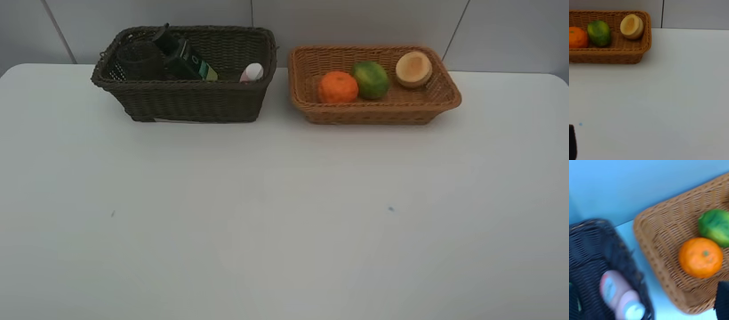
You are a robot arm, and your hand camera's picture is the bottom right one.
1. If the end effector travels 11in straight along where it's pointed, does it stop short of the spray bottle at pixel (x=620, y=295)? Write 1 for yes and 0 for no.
0
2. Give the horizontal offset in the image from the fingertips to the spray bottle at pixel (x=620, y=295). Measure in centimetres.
3.2cm left
